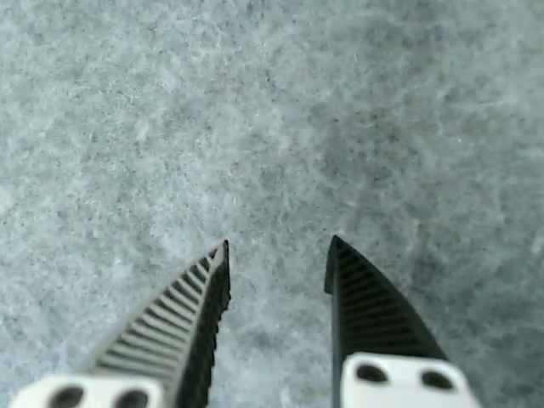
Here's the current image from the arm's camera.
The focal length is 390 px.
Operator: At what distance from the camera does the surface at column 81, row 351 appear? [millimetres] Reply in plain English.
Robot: The surface at column 81, row 351 lies at roughly 154 millimeters from the camera.
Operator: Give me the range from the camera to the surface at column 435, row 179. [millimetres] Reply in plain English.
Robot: The depth at the surface at column 435, row 179 is 137 millimeters.
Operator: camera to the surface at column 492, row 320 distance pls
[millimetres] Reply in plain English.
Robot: Seen from the camera, the surface at column 492, row 320 lies at a depth of 136 millimeters.
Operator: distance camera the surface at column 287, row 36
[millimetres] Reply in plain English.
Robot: The z-distance from the camera to the surface at column 287, row 36 is 143 millimeters.
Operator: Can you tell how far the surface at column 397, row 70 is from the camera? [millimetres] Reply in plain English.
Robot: Measured from the camera, the surface at column 397, row 70 is 139 millimeters away.
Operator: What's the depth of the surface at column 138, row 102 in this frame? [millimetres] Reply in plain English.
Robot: The distance between the lens and the surface at column 138, row 102 is 150 millimeters.
